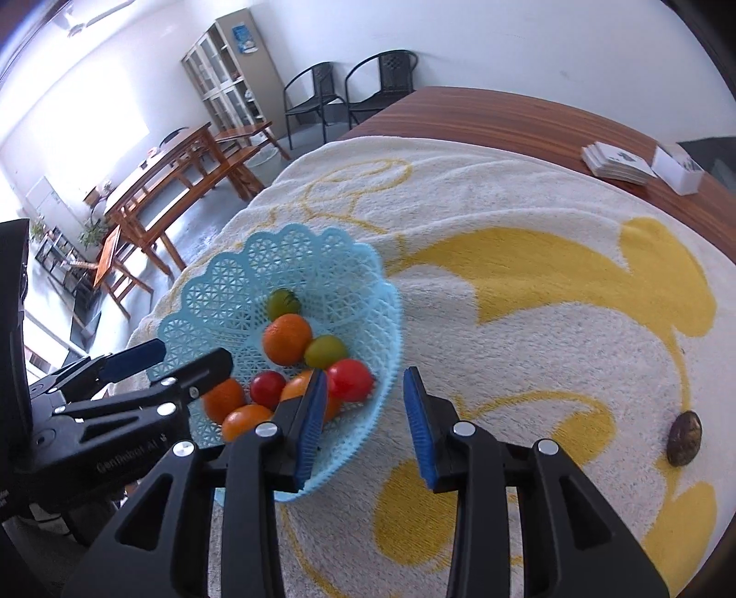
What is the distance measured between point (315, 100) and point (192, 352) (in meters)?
2.739

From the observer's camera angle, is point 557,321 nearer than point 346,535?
No

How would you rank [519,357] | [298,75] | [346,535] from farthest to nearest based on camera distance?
[298,75] > [519,357] > [346,535]

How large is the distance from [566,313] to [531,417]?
0.277ft

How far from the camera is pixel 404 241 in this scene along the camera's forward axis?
240 mm

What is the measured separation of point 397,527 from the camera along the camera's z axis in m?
0.130

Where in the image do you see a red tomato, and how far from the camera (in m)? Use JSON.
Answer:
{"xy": [350, 380], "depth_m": 0.150}

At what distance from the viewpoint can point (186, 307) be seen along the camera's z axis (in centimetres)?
22.4

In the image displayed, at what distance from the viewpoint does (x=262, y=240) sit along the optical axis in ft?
0.770

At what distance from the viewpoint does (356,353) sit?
19.4cm

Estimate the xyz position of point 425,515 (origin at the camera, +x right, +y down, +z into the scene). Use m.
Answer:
(0.036, 0.126, 0.131)

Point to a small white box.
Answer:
(679,171)

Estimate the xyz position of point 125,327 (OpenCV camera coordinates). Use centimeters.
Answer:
(-193.9, 19.6, 167.2)

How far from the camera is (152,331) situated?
278mm

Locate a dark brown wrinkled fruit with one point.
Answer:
[684, 437]

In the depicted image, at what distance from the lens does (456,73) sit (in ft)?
4.458

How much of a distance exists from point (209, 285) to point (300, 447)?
8.37 inches

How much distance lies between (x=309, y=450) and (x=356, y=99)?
269.7cm

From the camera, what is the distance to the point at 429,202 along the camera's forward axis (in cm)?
28.2

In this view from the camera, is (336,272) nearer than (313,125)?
Yes

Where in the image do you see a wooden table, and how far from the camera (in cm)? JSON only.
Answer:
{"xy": [483, 115], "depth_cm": 40.2}
